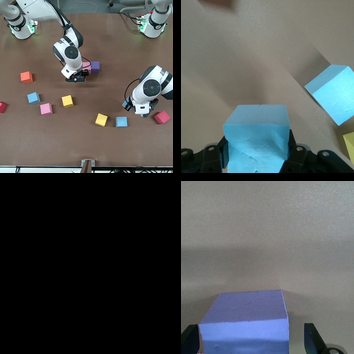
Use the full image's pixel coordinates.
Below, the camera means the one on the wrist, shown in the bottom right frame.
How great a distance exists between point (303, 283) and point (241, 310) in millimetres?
69

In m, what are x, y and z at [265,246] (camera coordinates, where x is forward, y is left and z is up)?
(0.165, 0.002, 0.019)

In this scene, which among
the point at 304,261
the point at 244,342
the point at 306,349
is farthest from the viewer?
the point at 304,261

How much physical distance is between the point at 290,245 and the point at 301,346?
0.10 m

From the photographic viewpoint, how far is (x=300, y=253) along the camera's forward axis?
167 mm

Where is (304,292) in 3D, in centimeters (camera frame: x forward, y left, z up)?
(17.4, -3.6, -2.4)

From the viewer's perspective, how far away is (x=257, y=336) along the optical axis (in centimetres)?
11.5

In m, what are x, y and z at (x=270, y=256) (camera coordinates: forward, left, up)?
(0.167, -0.003, 0.011)

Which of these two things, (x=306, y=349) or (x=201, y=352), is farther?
(x=201, y=352)

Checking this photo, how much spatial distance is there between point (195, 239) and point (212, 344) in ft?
0.31

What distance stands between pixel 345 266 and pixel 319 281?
2.8cm

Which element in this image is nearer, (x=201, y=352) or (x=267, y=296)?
(x=267, y=296)

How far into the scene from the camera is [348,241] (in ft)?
0.54

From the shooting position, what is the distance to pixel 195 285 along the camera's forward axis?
0.565ft

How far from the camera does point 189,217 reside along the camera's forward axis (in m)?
0.16

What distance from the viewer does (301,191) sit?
155mm

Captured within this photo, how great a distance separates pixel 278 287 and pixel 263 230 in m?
0.06

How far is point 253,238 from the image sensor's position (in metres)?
0.16

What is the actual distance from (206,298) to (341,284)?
0.13 meters

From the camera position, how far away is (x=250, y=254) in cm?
16.7

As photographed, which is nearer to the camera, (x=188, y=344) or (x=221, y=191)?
(x=188, y=344)

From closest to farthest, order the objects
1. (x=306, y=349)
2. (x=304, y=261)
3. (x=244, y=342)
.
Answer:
(x=244, y=342)
(x=306, y=349)
(x=304, y=261)

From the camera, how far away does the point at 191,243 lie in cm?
16.4
